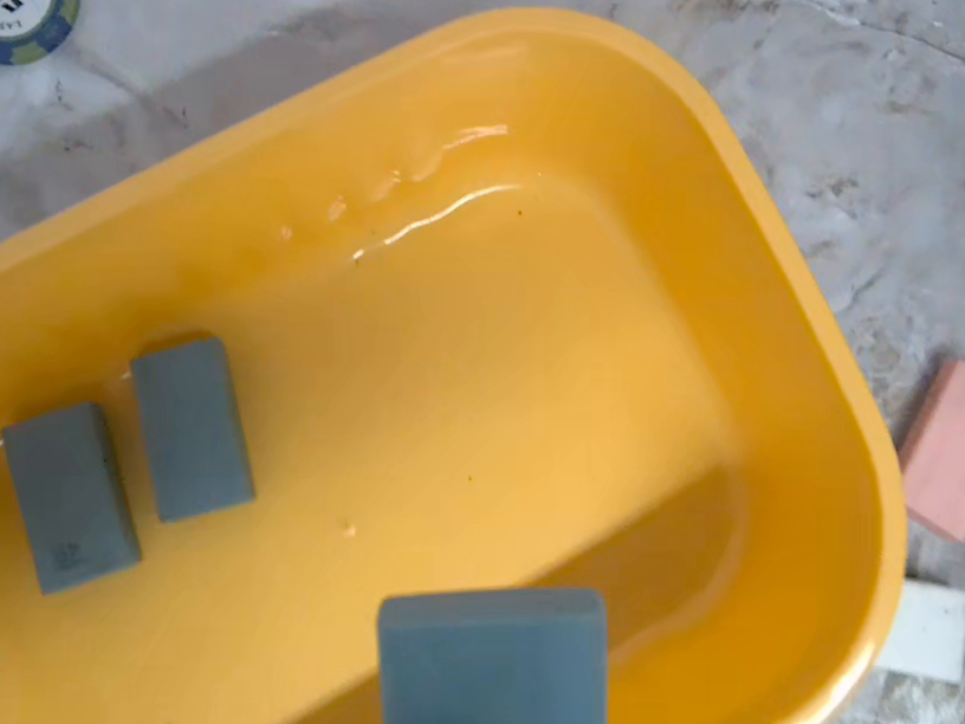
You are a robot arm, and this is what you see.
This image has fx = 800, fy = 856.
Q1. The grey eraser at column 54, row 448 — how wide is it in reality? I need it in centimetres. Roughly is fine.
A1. Around 3 centimetres, I'd say.

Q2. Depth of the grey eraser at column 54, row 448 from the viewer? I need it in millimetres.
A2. Approximately 213 millimetres.

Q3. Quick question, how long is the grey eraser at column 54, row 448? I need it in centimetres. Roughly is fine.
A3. I make the grey eraser at column 54, row 448 about 4 centimetres.

